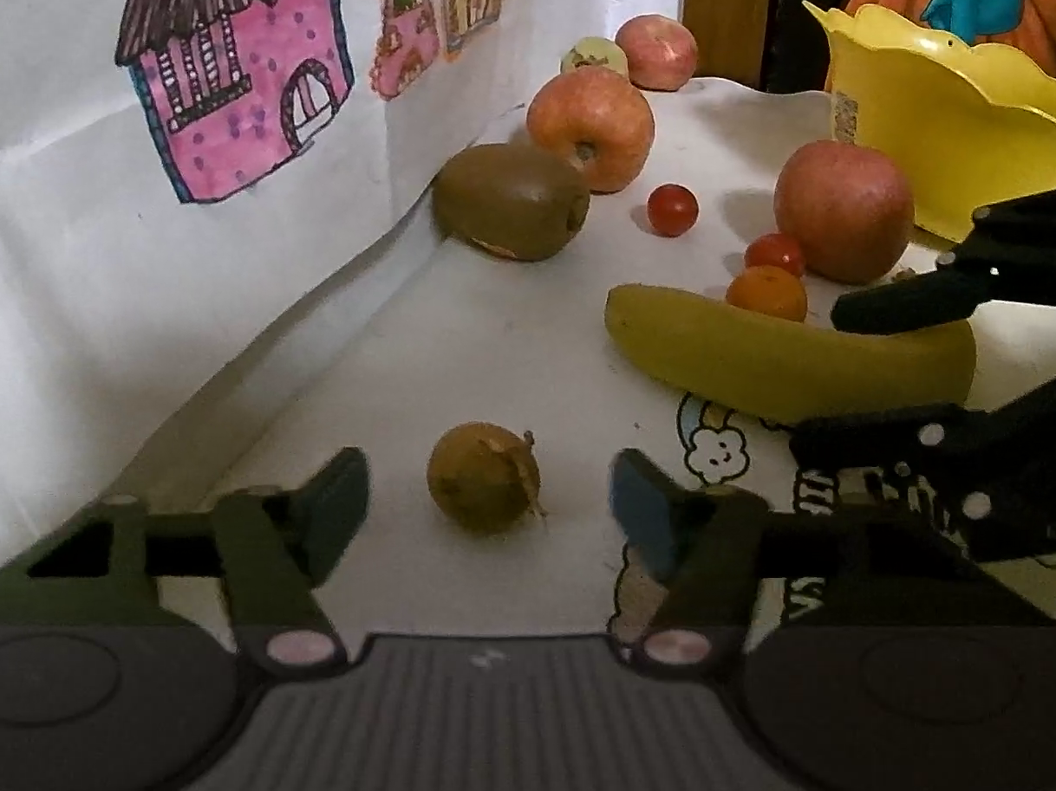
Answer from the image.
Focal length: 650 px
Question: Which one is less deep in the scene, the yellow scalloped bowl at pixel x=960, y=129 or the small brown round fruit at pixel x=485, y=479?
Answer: the small brown round fruit

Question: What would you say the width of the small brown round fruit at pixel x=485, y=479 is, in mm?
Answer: around 28 mm

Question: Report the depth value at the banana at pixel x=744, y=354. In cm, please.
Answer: around 19.1 cm

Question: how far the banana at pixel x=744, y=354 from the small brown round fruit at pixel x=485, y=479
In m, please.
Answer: around 0.093 m

